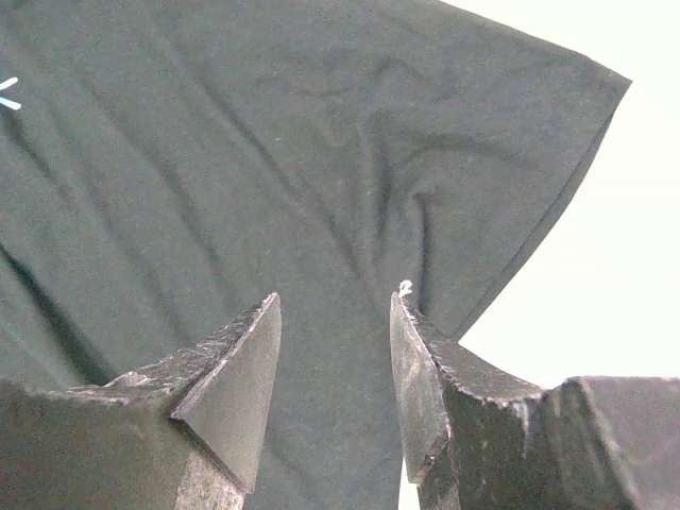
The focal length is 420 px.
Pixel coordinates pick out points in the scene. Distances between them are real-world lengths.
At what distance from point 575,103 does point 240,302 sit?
0.269 meters

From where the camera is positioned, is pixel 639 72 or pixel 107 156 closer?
pixel 639 72

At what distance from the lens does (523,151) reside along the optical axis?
0.929 feet

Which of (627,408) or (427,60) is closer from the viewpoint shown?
(627,408)

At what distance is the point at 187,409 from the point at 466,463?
43 millimetres

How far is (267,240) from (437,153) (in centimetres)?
13.4

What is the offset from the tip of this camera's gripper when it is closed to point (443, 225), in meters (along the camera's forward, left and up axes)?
(0.140, -0.071, 0.037)

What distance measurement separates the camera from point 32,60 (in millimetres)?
309

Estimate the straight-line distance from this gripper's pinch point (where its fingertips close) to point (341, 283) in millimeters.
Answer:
148

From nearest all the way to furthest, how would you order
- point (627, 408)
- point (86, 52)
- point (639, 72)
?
point (627, 408), point (639, 72), point (86, 52)

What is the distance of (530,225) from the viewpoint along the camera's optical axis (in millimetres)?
285

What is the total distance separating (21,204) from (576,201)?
40.3 centimetres

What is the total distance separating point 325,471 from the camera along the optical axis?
0.994 ft

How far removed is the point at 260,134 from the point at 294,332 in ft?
0.469

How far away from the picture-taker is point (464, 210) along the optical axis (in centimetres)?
28.8

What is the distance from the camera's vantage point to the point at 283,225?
0.980ft

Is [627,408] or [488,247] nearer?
[627,408]

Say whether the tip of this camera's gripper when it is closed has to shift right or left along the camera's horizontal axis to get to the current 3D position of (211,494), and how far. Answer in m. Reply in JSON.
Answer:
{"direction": "left", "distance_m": 0.021}

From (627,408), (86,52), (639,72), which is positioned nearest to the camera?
(627,408)

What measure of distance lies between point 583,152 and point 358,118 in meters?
0.155

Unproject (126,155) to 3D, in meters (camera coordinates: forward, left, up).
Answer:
(0.306, 0.163, 0.071)

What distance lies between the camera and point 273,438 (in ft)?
1.002

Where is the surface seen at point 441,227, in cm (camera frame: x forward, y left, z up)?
(29.0, -6.5, 1.7)

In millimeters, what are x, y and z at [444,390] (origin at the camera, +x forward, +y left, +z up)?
(70, -16, -23)

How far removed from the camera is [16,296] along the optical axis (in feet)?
1.018

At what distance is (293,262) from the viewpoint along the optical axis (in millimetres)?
299

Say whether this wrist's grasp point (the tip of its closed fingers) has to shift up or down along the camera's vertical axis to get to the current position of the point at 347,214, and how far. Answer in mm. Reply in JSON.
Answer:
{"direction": "up", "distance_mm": 46}
